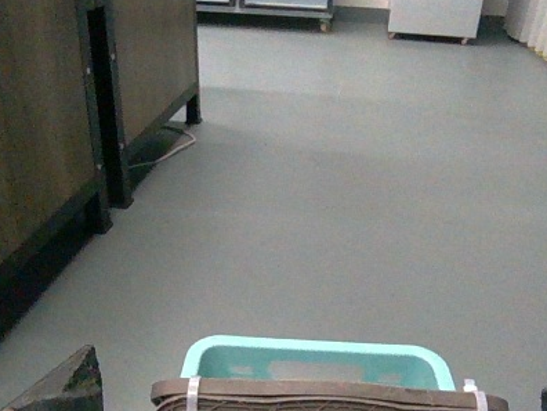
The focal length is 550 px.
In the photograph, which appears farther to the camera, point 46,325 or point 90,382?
point 46,325

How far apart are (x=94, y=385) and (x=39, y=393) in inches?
0.49

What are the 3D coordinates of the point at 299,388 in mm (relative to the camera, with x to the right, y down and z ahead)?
(18, 129, 382)

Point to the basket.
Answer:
(312,366)

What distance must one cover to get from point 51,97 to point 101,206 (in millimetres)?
271

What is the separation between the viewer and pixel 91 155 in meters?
1.144

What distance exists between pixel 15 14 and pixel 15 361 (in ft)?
1.751

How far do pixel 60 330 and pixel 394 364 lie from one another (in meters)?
0.579

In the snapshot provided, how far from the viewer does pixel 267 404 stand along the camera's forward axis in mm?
378

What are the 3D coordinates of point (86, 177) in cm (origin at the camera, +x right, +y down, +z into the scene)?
(-38.0, -5.5, 112.9)

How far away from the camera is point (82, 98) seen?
1.090m

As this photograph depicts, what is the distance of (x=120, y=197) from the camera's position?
4.200 feet

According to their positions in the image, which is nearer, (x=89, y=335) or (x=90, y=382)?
(x=90, y=382)

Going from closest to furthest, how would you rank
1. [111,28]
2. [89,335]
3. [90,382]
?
[90,382] → [89,335] → [111,28]

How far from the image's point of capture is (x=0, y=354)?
846 mm

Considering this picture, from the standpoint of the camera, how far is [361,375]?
0.612m

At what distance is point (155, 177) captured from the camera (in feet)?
4.830

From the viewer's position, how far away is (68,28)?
40.35 inches
